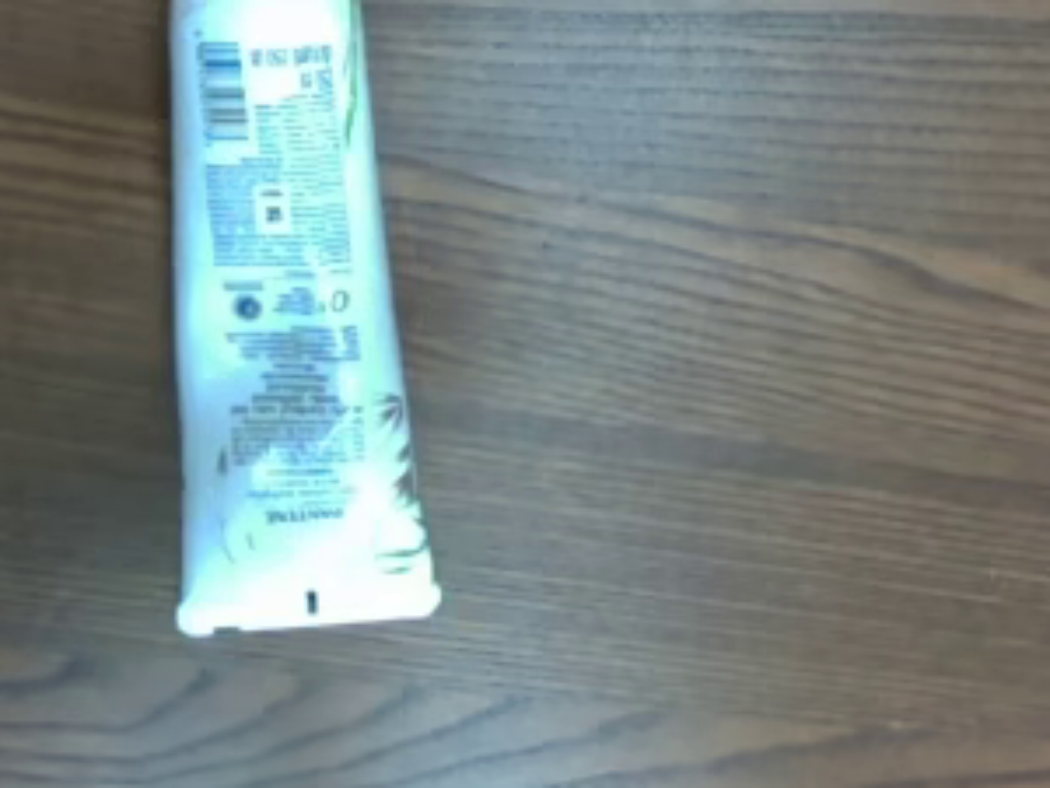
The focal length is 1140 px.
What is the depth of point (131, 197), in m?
0.328
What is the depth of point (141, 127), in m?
0.327
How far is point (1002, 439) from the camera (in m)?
0.377
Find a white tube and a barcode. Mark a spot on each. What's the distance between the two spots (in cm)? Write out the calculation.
White tube: at (306, 527), depth ≈ 32.4 cm
Barcode: at (218, 54), depth ≈ 29.0 cm
Difference across the image ≈ 13.0 cm
Depth difference = 32.4 - 29.0 = 3.4 cm
Total distance = √(difference across the image² + depth difference²) = √(13.0² + 3.4²) = 13.4 cm
